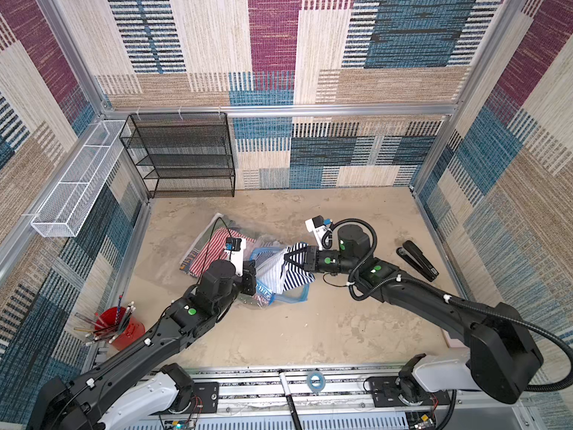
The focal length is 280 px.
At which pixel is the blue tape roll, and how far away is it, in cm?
(316, 381), 78.4 cm
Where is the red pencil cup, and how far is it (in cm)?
(117, 325), 80.3 cm
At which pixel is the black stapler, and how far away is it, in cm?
(408, 251), 98.9 cm
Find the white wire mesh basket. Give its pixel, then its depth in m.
(64, 212), 0.717 m
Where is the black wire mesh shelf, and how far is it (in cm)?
(171, 151), 110.2 cm
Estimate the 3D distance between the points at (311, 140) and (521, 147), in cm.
61.9
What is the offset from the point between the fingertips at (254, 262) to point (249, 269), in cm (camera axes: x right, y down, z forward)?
-0.7, 0.2, -9.9
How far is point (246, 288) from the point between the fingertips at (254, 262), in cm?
10.4
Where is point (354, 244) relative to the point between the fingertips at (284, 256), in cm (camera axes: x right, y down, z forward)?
14.7, -4.7, -15.0
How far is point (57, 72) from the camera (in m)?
0.765
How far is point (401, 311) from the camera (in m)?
0.895
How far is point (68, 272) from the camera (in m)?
0.794
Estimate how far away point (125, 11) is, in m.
0.740
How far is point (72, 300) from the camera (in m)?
0.812
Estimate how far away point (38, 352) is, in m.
0.692
